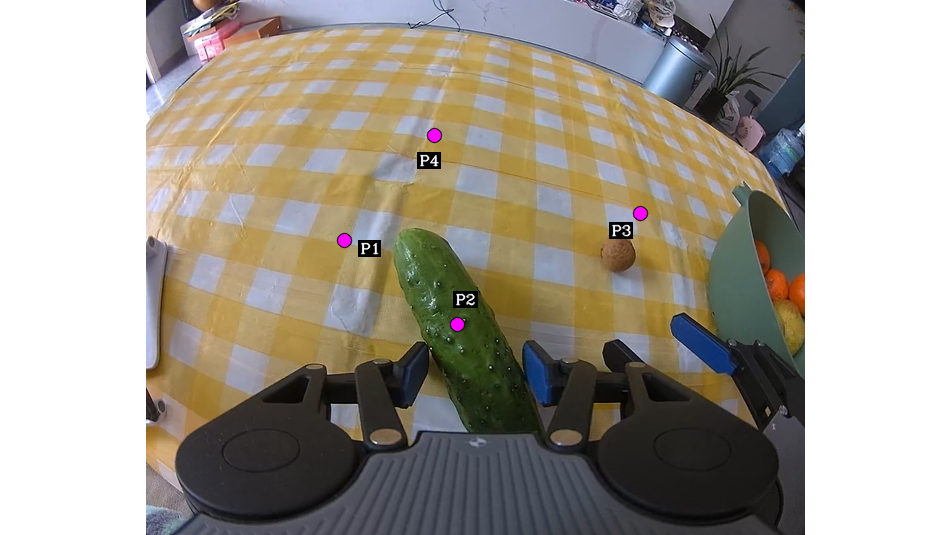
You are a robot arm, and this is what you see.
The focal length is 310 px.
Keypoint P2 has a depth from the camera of 139 mm.
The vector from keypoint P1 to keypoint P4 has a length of 123 mm.
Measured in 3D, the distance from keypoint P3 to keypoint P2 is 210 mm.
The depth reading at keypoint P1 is 192 mm.
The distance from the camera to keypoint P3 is 251 mm.
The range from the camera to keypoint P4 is 246 mm.
